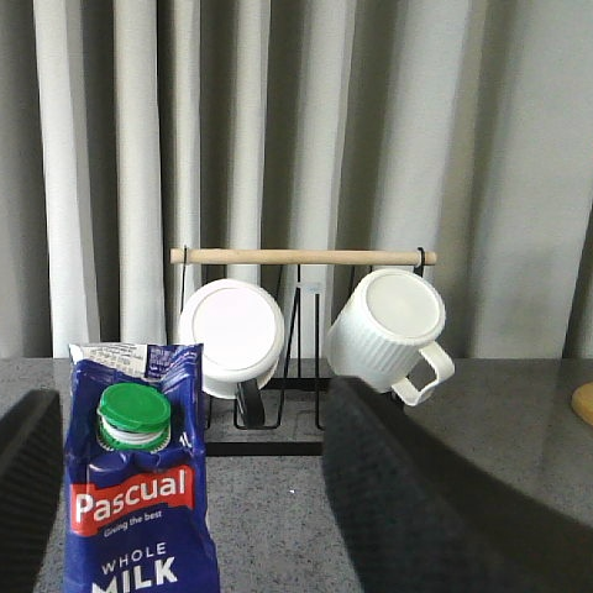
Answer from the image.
Operator: How far is the milk in front of your fingers, counting only the direction they point? [cm] Reply in plain English.
Robot: Depth-wise, along the approach, the milk lies in front of the fingers by 10.2 cm.
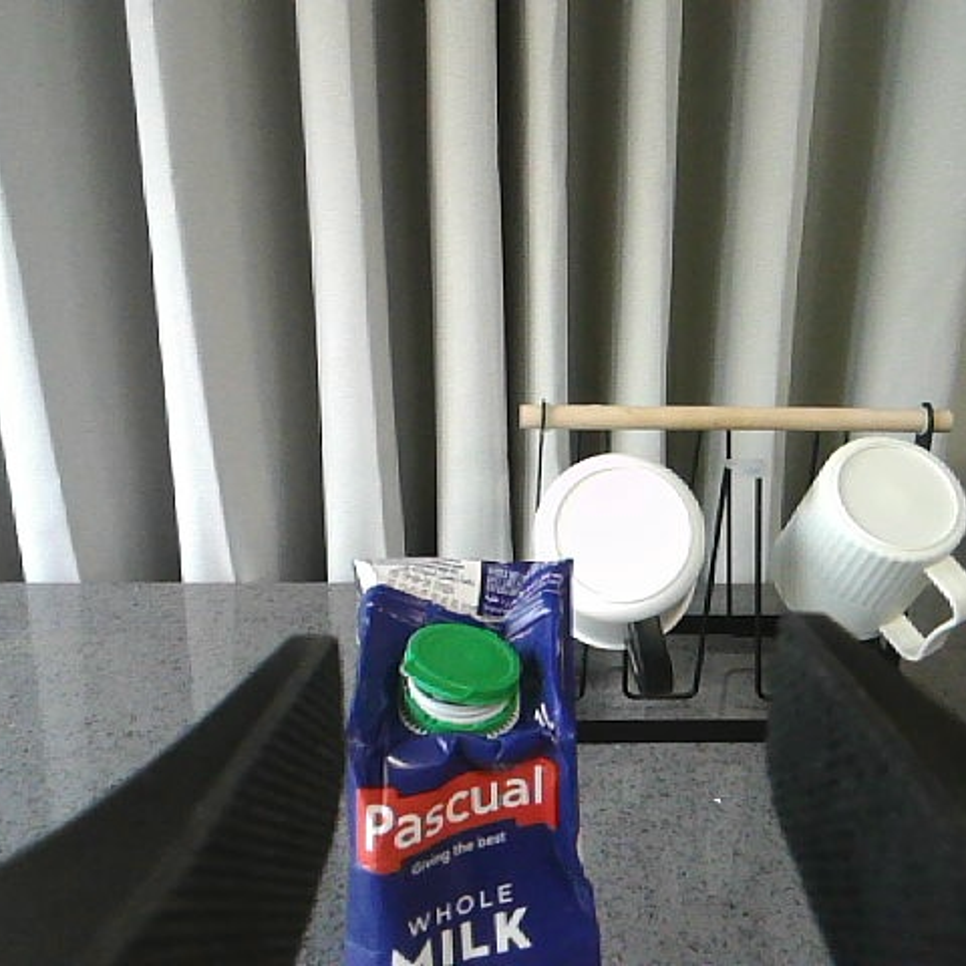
Operator: How far is the milk located at (465, 803) in front of your fingers, counting only the direction they point? [cm] Reply in plain English.
Robot: Depth-wise, along the approach, the milk located at (465, 803) lies in front of the fingers by 10.1 cm.
